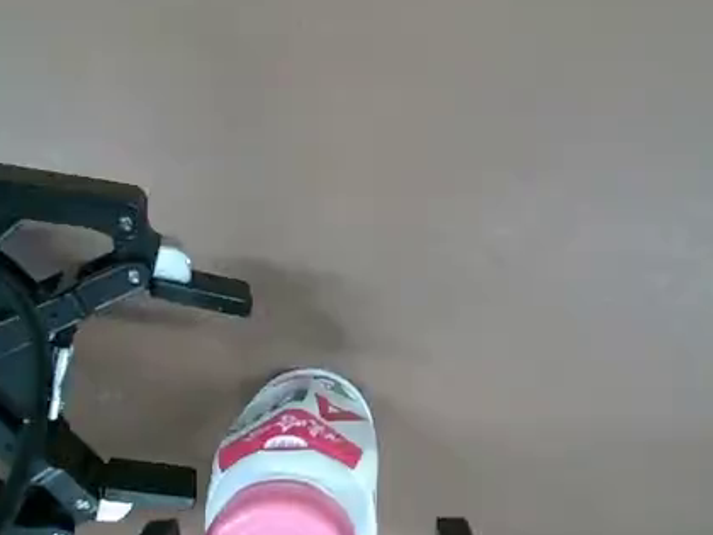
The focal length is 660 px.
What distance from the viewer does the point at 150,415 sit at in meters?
0.347

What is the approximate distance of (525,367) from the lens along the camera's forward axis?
35.5 cm

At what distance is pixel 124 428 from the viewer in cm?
34.6

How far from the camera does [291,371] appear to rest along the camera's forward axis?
13.79 inches

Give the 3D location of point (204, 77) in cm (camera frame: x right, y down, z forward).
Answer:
(-8.2, -10.2, 36.0)

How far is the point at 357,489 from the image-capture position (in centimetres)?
16.5

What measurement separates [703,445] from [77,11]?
1.360 ft

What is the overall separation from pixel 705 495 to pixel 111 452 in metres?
0.324

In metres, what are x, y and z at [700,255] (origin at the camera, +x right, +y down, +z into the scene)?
(0.188, -0.006, 0.361)

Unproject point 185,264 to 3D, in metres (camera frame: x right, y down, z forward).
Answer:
(-0.061, -0.001, 0.236)

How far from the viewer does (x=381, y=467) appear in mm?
349

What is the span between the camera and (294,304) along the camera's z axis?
35.3 cm

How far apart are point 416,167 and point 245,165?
0.092 metres

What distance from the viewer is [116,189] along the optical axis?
0.223 metres

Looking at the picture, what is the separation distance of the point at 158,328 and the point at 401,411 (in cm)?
13.8

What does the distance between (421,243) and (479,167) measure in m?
0.052

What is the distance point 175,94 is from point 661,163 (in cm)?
26.7

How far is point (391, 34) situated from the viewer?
1.194 feet
